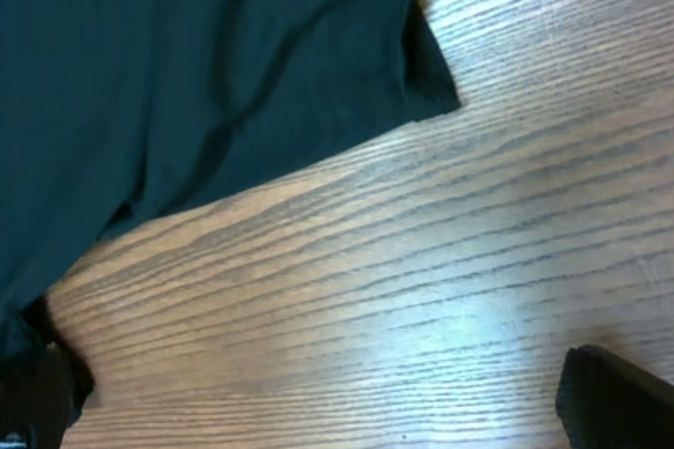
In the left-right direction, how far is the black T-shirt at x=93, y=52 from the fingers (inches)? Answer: 4.9 in to the left.
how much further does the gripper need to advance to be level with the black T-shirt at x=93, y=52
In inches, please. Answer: 8.8 in.
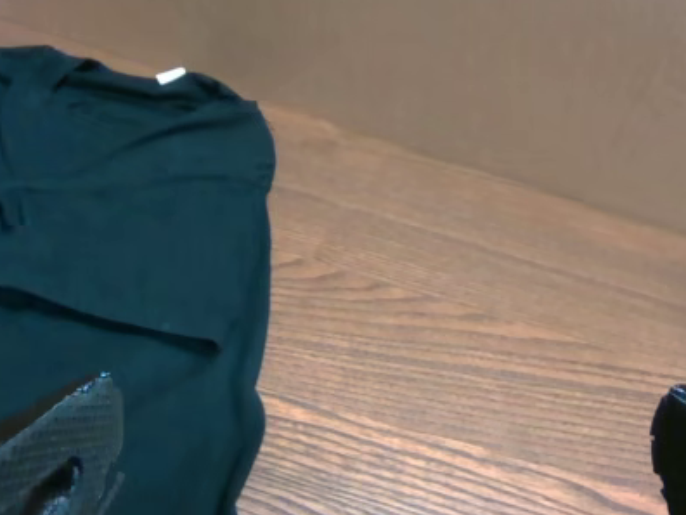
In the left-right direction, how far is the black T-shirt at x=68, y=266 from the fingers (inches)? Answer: 6.9 in to the left.
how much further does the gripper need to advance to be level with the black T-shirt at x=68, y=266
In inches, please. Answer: 7.3 in.
